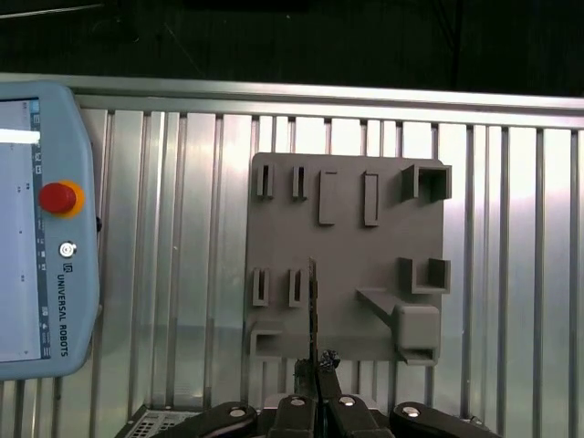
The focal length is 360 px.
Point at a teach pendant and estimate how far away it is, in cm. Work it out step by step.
Pixel: (36, 228)
Opposite edges: (50, 81), (50, 377)
Span in pixels = 377 - 81 = 296 px
Actual span: about 29.1 cm
Distance = focal length * actual span / span in pixels = 360 * 29.1 / 296 = 35.4 cm
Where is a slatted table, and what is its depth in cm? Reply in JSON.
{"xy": [511, 273], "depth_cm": 39.2}
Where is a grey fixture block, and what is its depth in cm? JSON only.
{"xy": [365, 265], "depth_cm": 38.4}
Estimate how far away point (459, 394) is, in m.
0.386
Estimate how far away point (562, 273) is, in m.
0.393
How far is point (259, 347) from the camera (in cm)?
35.9
